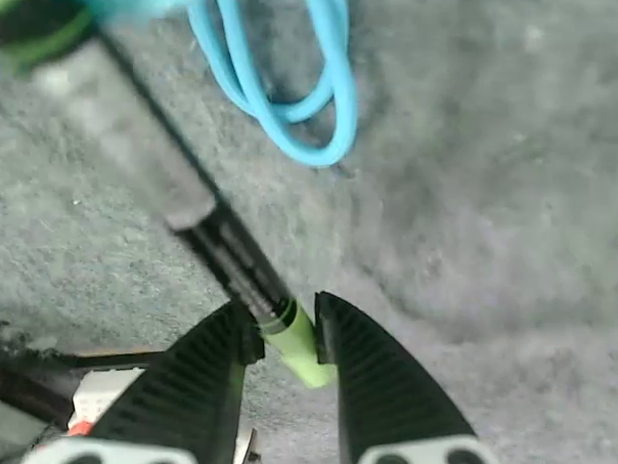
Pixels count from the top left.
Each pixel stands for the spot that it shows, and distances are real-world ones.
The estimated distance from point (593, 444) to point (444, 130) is 20 cm.
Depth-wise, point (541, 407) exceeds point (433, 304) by 3 cm.
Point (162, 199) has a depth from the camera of 9 cm.
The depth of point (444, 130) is 14 cm.
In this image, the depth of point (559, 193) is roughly 15 cm.
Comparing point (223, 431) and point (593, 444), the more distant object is point (593, 444).
